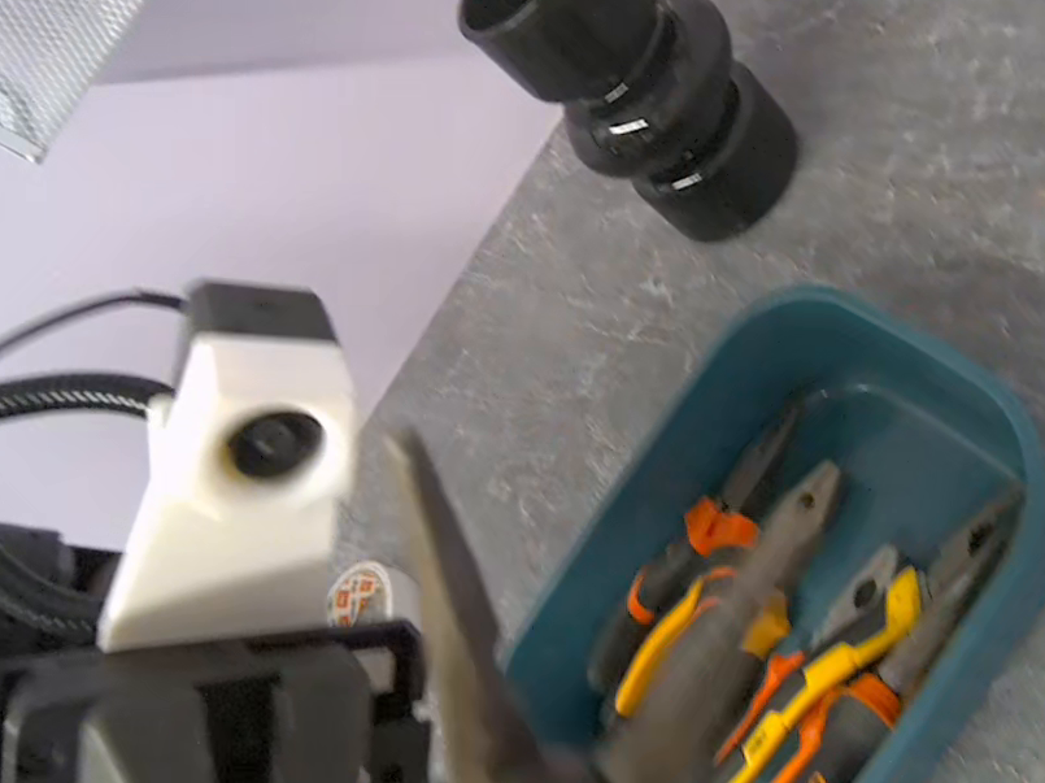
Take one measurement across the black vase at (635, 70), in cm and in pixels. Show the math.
Actual span ≈ 9.7 cm
Edge pixels: (567, 134), (710, 2)
Apparent span = √((710 - 567)² + (134 - 2)²) = 195 px
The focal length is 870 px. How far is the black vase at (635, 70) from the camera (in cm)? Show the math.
Depth = focal length · actual span / apparent span = 870 · 9.7 / 195 = 43.3 cm
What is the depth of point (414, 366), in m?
0.683
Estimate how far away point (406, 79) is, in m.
0.666
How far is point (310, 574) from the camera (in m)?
0.201
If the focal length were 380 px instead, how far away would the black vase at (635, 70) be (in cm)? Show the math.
Depth = focal length · actual span / apparent span = 380 · 9.7 / 195 = 18.9 cm
